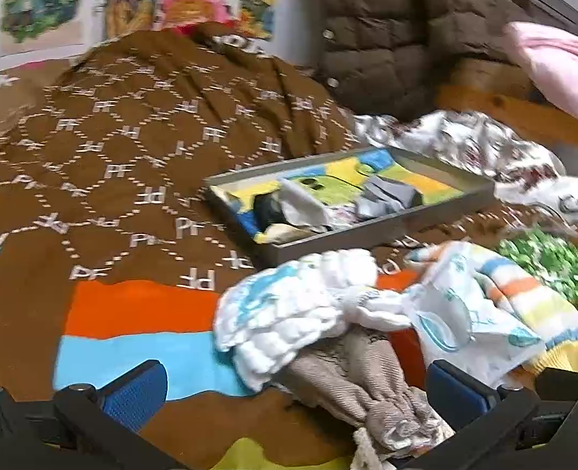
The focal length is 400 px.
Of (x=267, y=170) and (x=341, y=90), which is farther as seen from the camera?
(x=341, y=90)

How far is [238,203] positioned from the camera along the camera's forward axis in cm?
49.4

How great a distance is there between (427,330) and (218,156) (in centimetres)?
47.9

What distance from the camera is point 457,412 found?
0.351 ft

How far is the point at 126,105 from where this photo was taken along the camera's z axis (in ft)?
1.96

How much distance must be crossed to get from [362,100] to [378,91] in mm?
48

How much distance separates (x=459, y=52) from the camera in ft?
2.35

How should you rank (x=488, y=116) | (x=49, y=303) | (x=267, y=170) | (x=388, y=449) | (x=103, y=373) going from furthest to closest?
(x=488, y=116)
(x=267, y=170)
(x=49, y=303)
(x=103, y=373)
(x=388, y=449)

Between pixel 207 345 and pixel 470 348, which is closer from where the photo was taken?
pixel 470 348

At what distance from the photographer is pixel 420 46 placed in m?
0.84

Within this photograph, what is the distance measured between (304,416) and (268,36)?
1.21 m

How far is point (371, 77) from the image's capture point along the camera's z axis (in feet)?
2.92

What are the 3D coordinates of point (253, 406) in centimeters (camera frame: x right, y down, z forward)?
(-2.2, 10.2, 22.6)

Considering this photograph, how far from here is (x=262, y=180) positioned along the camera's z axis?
0.62 metres

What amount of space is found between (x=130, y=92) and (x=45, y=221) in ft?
1.25

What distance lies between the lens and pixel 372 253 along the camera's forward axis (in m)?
0.44

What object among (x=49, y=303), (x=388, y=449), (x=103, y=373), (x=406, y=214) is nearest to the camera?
(x=388, y=449)

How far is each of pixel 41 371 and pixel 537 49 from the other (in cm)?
85.0

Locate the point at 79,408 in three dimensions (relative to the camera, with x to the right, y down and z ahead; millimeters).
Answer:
(-48, 39, 77)

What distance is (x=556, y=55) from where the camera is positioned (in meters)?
0.57

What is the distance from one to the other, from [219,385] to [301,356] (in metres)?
0.06

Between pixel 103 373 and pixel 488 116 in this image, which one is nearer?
pixel 103 373

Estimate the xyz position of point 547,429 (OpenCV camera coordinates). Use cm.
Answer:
(6.5, 4.7, 7.6)
